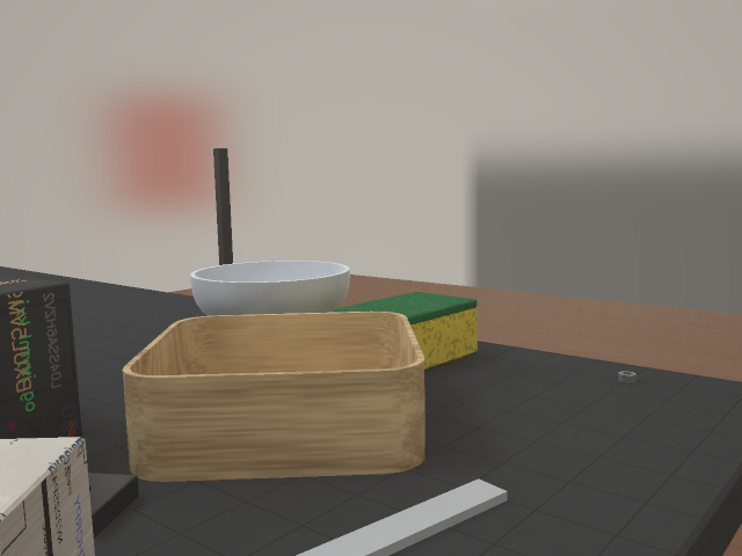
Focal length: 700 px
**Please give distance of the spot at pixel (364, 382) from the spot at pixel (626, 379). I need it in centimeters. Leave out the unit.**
21

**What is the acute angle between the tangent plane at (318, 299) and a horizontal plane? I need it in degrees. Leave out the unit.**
76

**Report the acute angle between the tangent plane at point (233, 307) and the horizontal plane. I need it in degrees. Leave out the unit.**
72

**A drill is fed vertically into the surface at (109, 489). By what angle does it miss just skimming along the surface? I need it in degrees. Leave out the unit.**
89

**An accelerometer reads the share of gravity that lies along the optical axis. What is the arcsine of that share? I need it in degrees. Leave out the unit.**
9

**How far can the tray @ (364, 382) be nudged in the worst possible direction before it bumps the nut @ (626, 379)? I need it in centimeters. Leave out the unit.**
13

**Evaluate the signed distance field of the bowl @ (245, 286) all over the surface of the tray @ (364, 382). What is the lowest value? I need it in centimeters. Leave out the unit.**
9

